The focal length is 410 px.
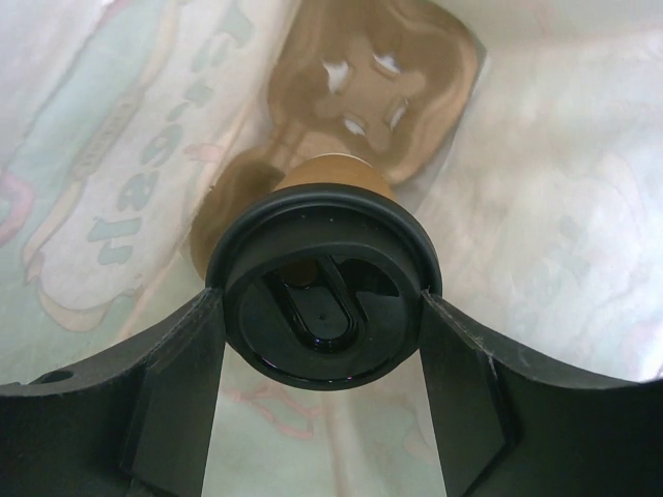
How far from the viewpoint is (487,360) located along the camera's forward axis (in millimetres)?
85

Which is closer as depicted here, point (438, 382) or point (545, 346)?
point (438, 382)

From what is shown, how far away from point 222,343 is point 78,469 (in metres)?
0.07

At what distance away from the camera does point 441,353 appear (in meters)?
0.12

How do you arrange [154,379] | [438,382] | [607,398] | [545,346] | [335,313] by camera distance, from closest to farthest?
[607,398] < [154,379] < [438,382] < [335,313] < [545,346]

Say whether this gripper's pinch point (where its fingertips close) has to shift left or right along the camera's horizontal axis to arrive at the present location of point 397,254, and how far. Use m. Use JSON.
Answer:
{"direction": "right", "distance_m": 0.024}

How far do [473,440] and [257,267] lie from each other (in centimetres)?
7.6

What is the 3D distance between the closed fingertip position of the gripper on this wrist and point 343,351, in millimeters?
20

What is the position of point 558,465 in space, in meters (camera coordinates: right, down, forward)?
(0.035, 0.034, 0.063)

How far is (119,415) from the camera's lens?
0.07m

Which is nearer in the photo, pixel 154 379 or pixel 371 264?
pixel 154 379

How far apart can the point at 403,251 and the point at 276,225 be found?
0.142ft

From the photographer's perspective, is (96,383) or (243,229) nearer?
(96,383)

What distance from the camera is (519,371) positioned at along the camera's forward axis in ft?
0.25

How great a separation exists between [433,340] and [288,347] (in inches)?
2.09

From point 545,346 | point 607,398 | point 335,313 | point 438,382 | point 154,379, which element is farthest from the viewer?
point 545,346

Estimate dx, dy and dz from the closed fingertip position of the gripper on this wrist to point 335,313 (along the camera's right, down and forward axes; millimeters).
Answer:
(4, 4, -5)

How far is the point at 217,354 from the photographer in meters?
0.13

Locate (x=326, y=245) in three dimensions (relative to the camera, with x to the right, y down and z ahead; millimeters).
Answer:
(-2, -1, 124)

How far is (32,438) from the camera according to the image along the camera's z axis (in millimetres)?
52

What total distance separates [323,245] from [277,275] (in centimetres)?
2.3

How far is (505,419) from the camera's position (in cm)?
7.7

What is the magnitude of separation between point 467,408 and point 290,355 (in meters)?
0.07

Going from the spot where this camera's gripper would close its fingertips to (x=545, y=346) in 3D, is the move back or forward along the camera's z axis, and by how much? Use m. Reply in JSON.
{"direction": "forward", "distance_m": 0.115}

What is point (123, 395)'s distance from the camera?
0.07m

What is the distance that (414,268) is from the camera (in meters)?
0.14

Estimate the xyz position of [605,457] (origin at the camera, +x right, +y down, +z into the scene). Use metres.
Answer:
(0.037, 0.028, 0.054)
